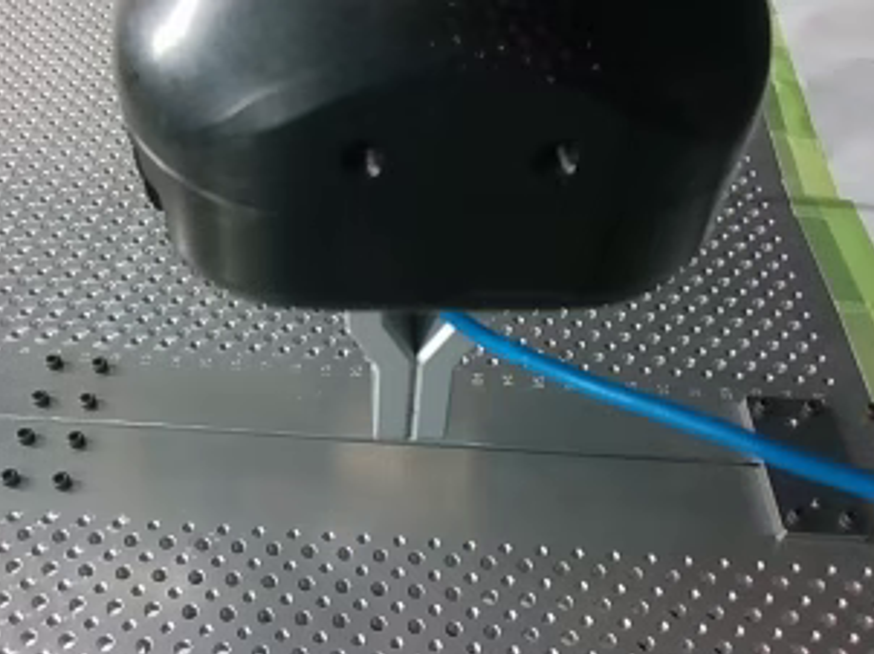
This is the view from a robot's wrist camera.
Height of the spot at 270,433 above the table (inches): 0.0
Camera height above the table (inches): 17.2
